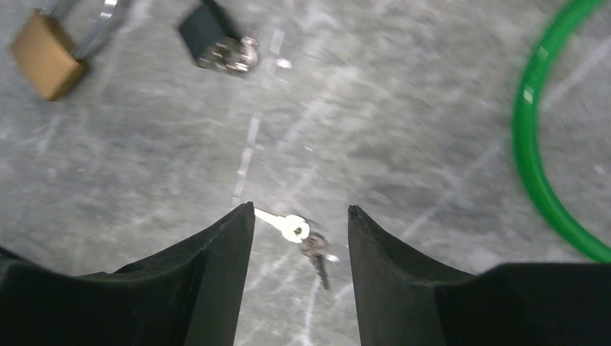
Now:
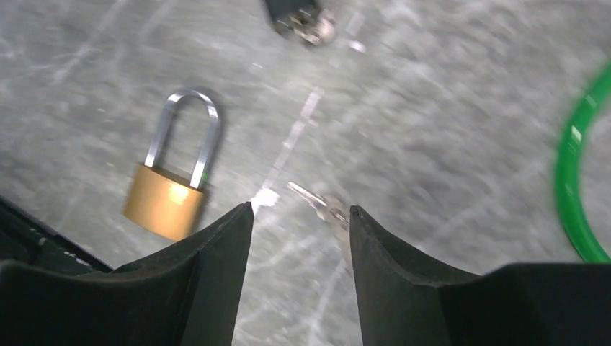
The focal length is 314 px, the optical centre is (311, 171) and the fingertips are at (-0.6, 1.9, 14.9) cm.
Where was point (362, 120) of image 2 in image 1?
[304, 135]
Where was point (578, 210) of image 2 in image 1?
[548, 189]
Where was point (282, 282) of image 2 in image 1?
[267, 303]
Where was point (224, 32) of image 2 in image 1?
[163, 78]
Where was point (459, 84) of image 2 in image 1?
[392, 79]
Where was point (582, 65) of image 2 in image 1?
[520, 30]
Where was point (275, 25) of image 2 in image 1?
[198, 63]
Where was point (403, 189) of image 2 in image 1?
[359, 197]
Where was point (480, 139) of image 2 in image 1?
[426, 132]
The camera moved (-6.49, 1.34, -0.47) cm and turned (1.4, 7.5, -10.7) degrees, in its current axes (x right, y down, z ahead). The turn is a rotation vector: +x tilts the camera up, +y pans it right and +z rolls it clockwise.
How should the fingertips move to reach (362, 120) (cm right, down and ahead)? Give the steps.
Match in image 1: (304, 135)
Lens distortion: small
Without the rotation = (304, 135) rotated by (-1.4, -7.5, 10.7) degrees = (269, 138)
Disparity in x = 269 - 362 = -93 px
Pixels from centre = 269 - 311 = -42 px
Depth = (focal length * move right - pixels from centre * move ahead) / disparity = (314 * (-6.49) - (-42) * (-0.47)) / (-93) = (-2037.86 - 19.74) / (-93) = -2057.6 / (-93) = 22.1 cm
Right of the camera = (x - centre x) * depth / focal length = (362 - 311) * 22.1 / 314 = 3.6 cm
Down from the camera = (y - centre y) * depth / focal length = (120 - 171) * 22.1 / 314 = -3.6 cm
Offset = (right, down, depth) - fingertips = (3.6, -3.6, 22.1) - (-0.6, 1.9, 14.9) = (4.2, -5.5, 7.2) cm
Between the fingers? no
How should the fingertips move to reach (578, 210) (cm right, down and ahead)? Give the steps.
Match in image 1: (548, 189)
Lens distortion: small
Without the rotation = (548, 189) rotated by (-1.4, -7.5, 10.7) degrees = (482, 232)
Disparity in x = 482 - 578 = -96 px
Pixels from centre = 482 - 311 = 171 px
Depth = (focal length * move right - pixels from centre * move ahead) / disparity = (314 * (-6.49) - 171 * (-0.47)) / (-96) = (-2037.86 - (-80.37)) / (-96) = -1957.49 / (-96) = 20.4 cm
Right of the camera ~ 17.7 cm
Down from the camera ~ 2.6 cm
Offset = (right, down, depth) - fingertips = (17.7, 2.6, 20.4) - (-0.6, 1.9, 14.9) = (18.3, 0.7, 5.5) cm
Between the fingers? no
